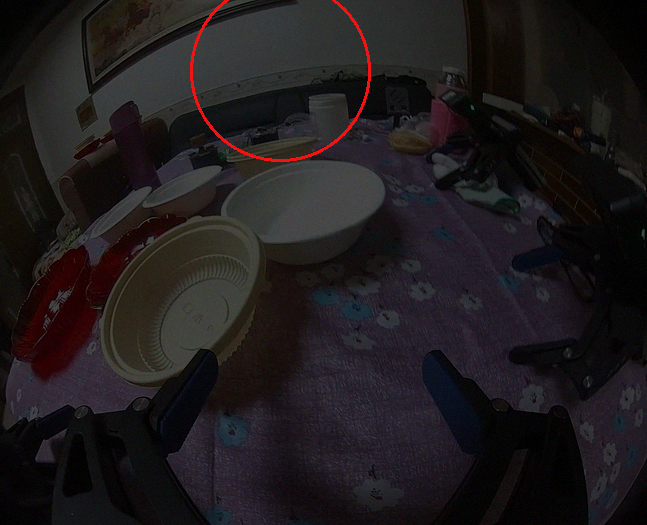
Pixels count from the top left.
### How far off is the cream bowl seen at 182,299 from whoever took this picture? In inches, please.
7.6

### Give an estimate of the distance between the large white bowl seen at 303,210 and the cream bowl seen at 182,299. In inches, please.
6.5

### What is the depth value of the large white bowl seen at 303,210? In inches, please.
11.0

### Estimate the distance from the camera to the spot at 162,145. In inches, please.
55.7

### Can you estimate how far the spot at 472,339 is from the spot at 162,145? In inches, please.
83.0

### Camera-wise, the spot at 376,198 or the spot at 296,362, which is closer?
spot at 296,362

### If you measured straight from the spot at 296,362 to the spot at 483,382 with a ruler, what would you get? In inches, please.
5.2

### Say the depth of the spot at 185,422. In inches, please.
2.7

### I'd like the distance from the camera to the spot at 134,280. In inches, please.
6.8

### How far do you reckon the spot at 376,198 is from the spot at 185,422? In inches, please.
7.9

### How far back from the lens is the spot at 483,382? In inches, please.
5.2

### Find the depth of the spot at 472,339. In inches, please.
6.1

